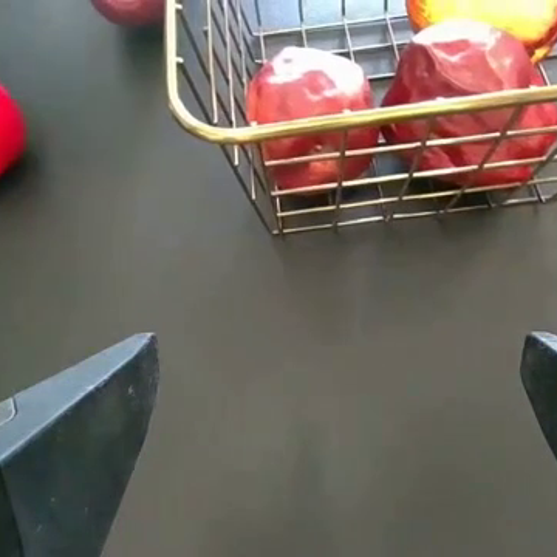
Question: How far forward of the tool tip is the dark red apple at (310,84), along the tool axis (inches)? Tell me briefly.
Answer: 6 in from the fingertips.

